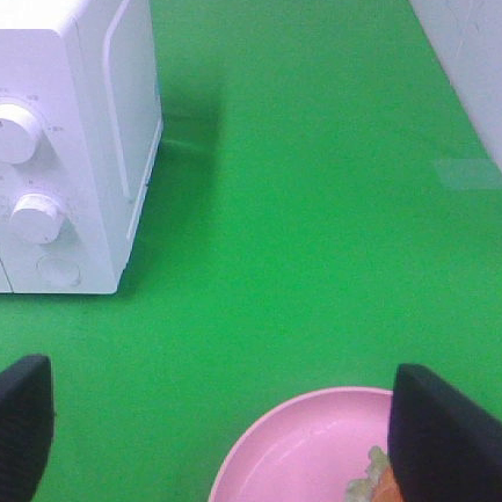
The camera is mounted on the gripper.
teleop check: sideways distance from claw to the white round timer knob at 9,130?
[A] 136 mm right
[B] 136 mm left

B

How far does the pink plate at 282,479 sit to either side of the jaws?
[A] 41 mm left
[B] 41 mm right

B

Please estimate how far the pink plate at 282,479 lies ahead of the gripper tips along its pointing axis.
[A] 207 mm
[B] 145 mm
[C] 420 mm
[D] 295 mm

A

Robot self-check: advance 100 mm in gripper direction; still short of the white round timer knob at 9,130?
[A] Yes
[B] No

A

